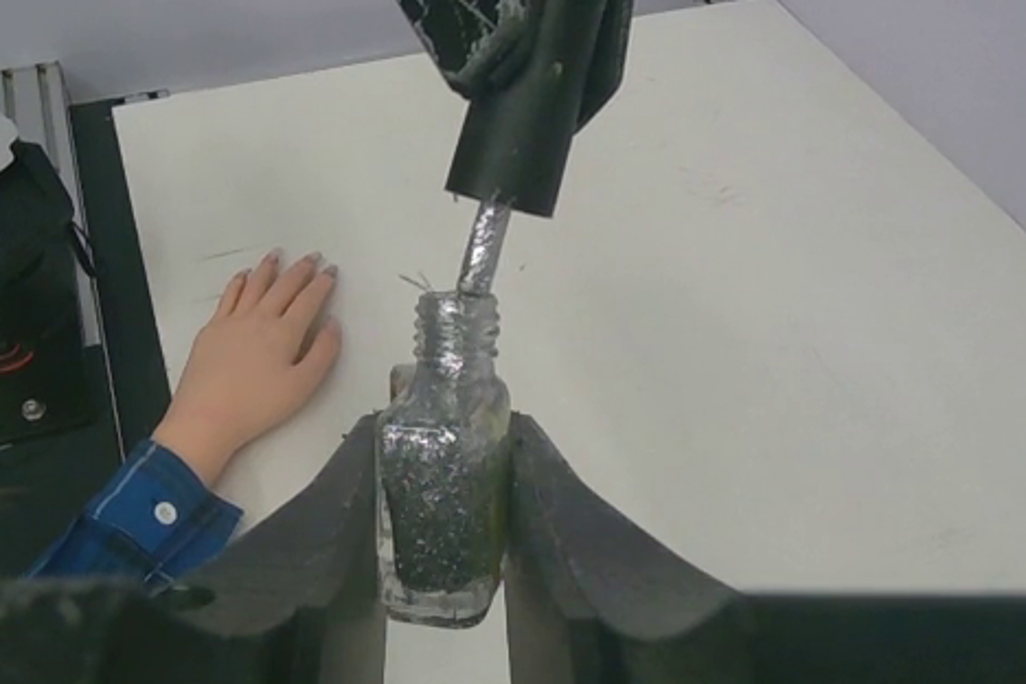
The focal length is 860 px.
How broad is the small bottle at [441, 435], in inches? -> Just about 0.7 inches.
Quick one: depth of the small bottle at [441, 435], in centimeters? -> The depth is 11.4 centimeters.
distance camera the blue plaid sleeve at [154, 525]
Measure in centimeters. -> It's 45.2 centimeters away.
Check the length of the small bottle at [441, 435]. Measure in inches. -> It measures roughly 1.8 inches.
